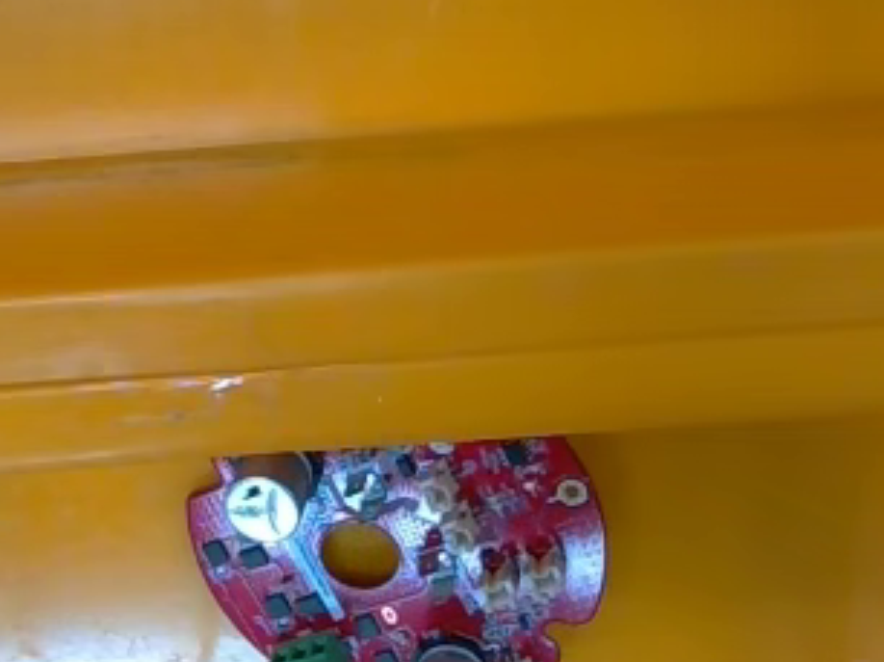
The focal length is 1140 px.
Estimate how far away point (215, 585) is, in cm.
25.8
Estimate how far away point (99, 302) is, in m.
0.171
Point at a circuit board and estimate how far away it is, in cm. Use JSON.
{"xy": [486, 550], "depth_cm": 24.0}
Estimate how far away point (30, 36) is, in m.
0.221
